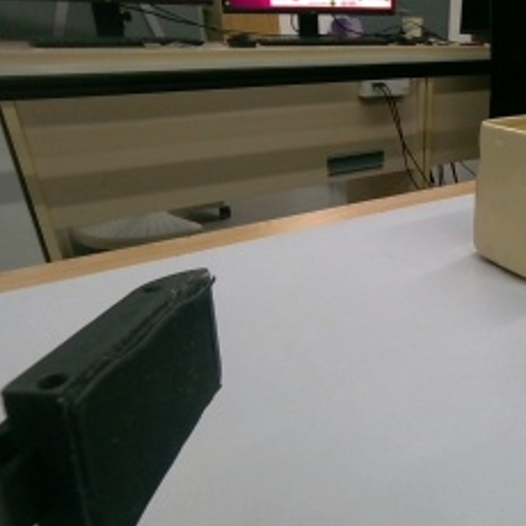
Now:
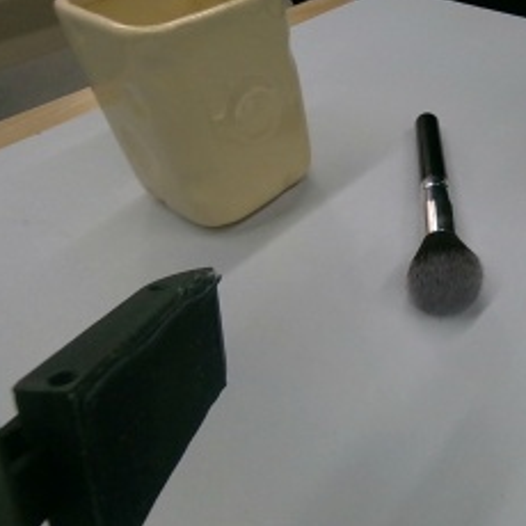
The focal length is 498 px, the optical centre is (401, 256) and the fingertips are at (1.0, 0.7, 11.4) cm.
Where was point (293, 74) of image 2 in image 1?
out of view
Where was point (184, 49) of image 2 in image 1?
out of view
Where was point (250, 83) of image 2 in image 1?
out of view
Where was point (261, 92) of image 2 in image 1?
out of view
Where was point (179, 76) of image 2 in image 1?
out of view
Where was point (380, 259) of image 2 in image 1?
out of view
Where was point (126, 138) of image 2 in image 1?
[491, 209]
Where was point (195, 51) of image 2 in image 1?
out of view
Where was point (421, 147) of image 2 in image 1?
out of view
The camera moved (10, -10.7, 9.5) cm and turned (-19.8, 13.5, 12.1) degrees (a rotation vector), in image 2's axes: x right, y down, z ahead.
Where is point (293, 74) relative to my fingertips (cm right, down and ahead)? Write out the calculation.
Match in image 1: out of view, so can't triangulate
Estimated depth: about 25.7 cm
Right of the camera = (x - centre x) * depth / focal length = (293 - 401) * 25.7 / 498 = -5.6 cm
Down from the camera = (y - centre y) * depth / focal length = (74 - 256) * 25.7 / 498 = -9.4 cm
Offset = (right, down, depth) - fingertips = (-5.6, -9.4, 25.7) - (1.0, 0.7, 11.4) = (-6.6, -10.1, 14.3) cm
Between the fingers? no
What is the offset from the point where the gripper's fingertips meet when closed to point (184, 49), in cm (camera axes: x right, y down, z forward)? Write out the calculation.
Match in image 1: out of view, so can't triangulate
Estimated depth: about 20.4 cm
Right of the camera: about -9.0 cm
Down from the camera: about -8.6 cm
Offset = (right, down, depth) - fingertips = (-9.0, -8.6, 20.4) - (1.0, 0.7, 11.4) = (-10.0, -9.3, 9.0) cm
Between the fingers? no
